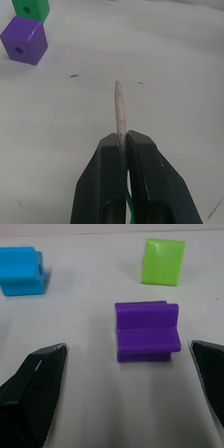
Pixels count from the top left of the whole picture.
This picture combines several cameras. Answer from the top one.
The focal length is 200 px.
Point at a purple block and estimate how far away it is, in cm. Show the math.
Position in the image: (24, 41)
Opposite edges: (0, 34), (47, 45)
Apparent size = sqrt((47 - 0)^2 + (45 - 34)^2) = 48 px
Real size ≈ 4.1 cm
Depth = focal length * real size / apparent size = 200 * 4.1 / 48 = 17.1 cm
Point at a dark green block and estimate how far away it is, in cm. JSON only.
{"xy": [29, 8], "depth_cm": 20.1}
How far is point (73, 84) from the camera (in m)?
0.177
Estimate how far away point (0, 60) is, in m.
0.188
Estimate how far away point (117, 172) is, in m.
0.067
